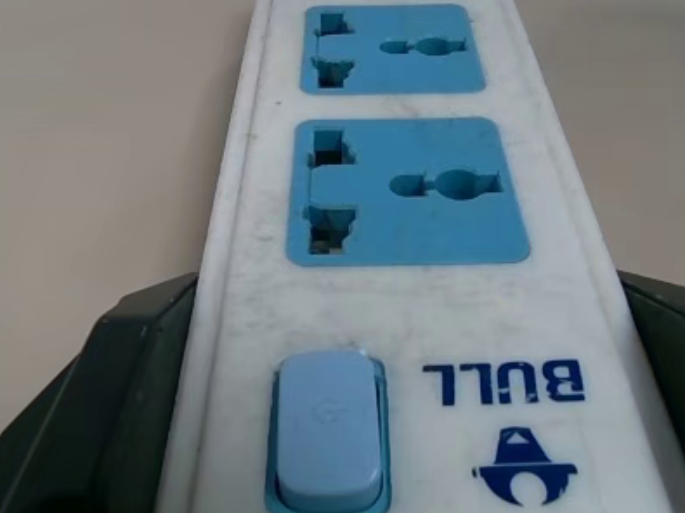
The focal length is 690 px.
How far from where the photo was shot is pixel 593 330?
0.08 metres

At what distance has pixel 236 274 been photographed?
0.09 meters

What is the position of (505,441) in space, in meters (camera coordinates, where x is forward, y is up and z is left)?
(0.072, -0.019, -0.017)

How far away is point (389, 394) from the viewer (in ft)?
0.25

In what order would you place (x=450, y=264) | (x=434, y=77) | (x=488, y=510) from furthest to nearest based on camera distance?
(x=434, y=77) > (x=450, y=264) > (x=488, y=510)

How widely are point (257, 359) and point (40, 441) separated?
0.082ft

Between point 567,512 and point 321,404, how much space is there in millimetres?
27

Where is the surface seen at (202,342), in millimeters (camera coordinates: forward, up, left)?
(82, -10, 17)

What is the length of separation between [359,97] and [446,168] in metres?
0.02

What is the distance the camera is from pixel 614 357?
8.0 centimetres

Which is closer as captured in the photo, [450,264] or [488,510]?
[488,510]

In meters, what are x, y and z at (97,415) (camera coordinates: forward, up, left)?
(0.065, -0.015, 0.023)

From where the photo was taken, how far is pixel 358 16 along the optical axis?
0.451 ft

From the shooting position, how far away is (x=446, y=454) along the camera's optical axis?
71 millimetres

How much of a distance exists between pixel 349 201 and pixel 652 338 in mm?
43

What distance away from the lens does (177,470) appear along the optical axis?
7.1 cm

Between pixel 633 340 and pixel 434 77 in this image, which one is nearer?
pixel 633 340

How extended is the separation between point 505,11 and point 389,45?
0.094 feet

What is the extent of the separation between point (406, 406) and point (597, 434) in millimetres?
20

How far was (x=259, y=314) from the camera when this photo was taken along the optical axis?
8.4 cm

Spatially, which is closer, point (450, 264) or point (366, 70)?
point (450, 264)

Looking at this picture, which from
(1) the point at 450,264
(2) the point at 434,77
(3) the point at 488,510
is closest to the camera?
(3) the point at 488,510

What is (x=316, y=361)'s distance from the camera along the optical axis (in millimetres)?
76
